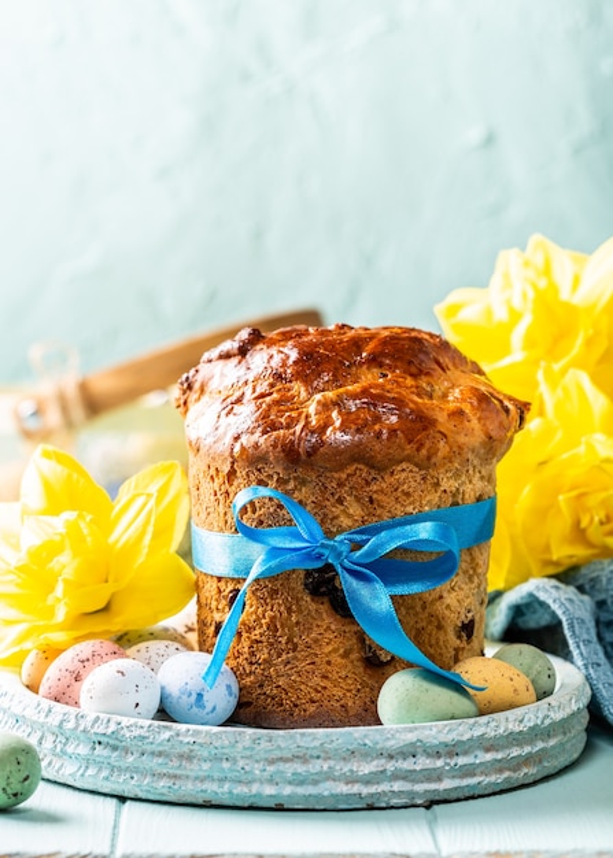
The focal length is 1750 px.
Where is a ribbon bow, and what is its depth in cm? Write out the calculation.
Location: (349, 565)
Edge pixels: (195, 565), (491, 535)
Span in pixels = sqrt((491 - 195)^2 + (565 - 535)^2) = 298 px
True span ≈ 9.7 cm
Distance = focal length * true span / span in pixels = 1750 * 9.7 / 298 = 57.0 cm
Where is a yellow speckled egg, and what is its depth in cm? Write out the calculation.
Location: (495, 684)
Edge pixels: (457, 664), (534, 702)
Span in pixels = sqrt((534 - 457)^2 + (702 - 664)^2) = 86 px
True span ≈ 2.8 cm
Distance = focal length * true span / span in pixels = 1750 * 2.8 / 86 = 57.0 cm
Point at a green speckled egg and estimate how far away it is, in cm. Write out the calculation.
Location: (423, 699)
Edge pixels: (379, 696), (476, 705)
Span in pixels = sqrt((476 - 379)^2 + (705 - 696)^2) = 97 px
True span ≈ 3.1 cm
Distance = focal length * true span / span in pixels = 1750 * 3.1 / 97 = 55.9 cm
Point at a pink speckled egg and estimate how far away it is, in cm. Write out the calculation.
Location: (76, 669)
Edge pixels: (41, 696), (111, 642)
Span in pixels = sqrt((111 - 41)^2 + (696 - 642)^2) = 88 px
True span ≈ 3.0 cm
Distance = focal length * true span / span in pixels = 1750 * 3.0 / 88 = 59.7 cm
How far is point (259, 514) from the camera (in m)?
0.583
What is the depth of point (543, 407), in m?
0.696
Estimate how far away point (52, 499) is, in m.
0.640
